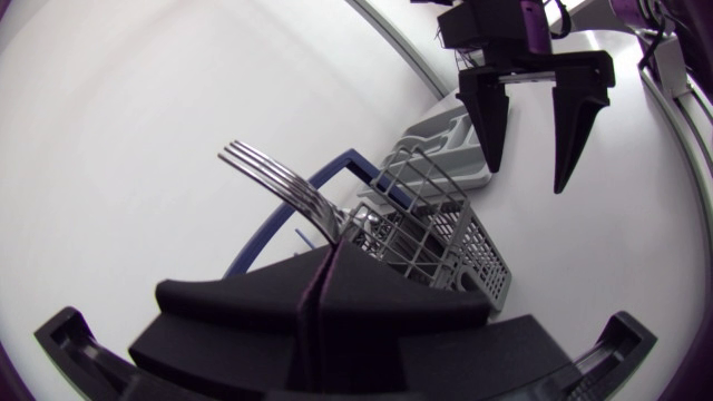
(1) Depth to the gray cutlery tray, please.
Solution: 485mm
